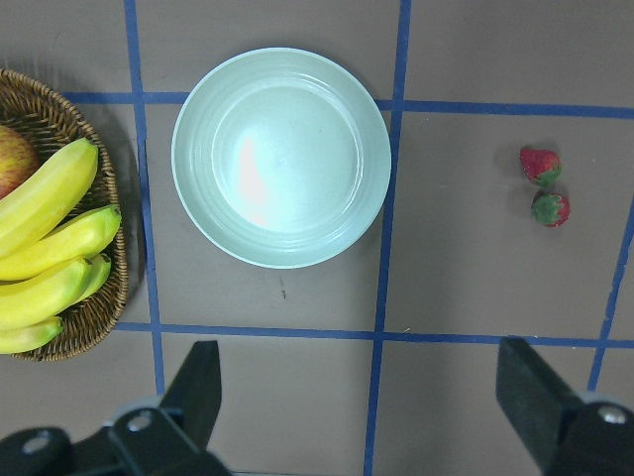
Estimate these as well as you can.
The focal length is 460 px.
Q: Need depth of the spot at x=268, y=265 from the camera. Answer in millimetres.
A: 440
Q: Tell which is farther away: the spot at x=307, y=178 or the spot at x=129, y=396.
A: spot at x=129, y=396
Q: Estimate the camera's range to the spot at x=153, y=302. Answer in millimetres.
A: 486
